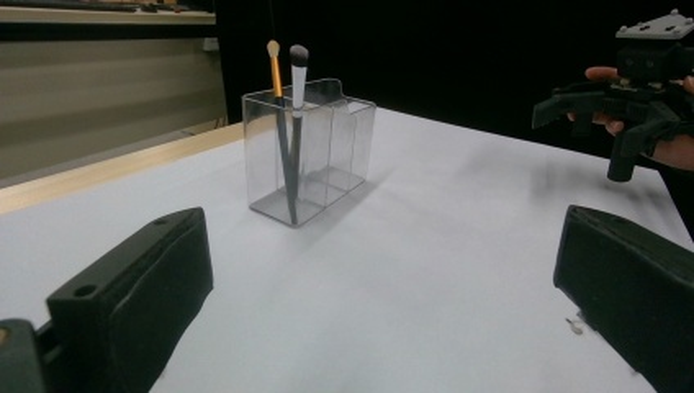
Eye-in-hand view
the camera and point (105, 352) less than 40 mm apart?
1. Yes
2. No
2.
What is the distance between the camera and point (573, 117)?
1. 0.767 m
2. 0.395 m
2.
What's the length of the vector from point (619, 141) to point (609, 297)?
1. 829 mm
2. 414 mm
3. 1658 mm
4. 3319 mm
2.
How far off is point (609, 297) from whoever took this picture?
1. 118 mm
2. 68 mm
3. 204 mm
2.
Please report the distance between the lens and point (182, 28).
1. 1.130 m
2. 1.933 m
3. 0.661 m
1.
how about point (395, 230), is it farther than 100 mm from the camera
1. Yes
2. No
1.
